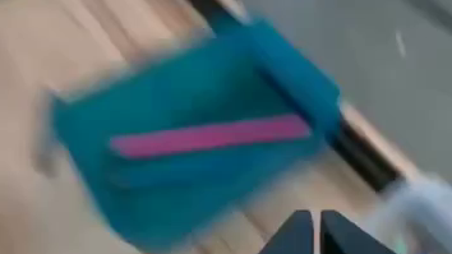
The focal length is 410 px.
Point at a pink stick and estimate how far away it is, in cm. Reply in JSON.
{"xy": [210, 134], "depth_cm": 34.1}
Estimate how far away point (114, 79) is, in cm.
31.0
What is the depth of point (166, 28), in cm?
41.9
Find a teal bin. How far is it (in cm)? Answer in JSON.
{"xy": [189, 156], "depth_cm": 32.9}
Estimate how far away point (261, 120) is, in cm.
35.8
